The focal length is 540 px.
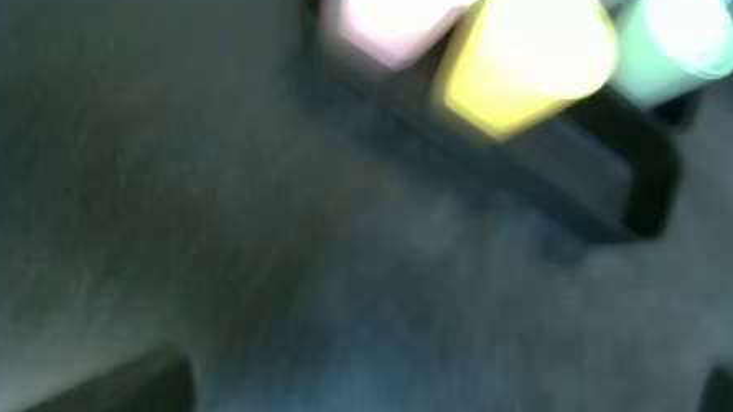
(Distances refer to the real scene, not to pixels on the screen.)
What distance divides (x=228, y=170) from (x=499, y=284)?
170 millimetres

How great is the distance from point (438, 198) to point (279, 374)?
0.451 ft

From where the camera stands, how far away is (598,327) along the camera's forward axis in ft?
1.076

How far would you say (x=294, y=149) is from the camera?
0.310 m

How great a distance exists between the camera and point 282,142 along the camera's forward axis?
0.309 meters

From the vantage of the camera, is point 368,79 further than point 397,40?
Yes

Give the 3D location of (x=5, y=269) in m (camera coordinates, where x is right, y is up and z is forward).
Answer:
(-0.158, -0.028, 0.249)

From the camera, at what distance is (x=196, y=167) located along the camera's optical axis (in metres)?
0.291

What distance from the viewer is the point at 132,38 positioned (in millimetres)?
305

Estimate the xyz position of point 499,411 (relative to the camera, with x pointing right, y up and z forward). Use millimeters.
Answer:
(76, -116, 293)

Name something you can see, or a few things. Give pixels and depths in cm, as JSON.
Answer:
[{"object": "yellow cup", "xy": [527, 38], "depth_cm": 26.9}]

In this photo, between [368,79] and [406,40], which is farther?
[368,79]

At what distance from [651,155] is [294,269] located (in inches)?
9.63

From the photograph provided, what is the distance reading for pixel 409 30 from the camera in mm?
274

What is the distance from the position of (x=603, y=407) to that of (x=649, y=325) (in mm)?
69

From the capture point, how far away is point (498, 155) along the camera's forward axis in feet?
1.017

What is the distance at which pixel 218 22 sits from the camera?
1.060 ft
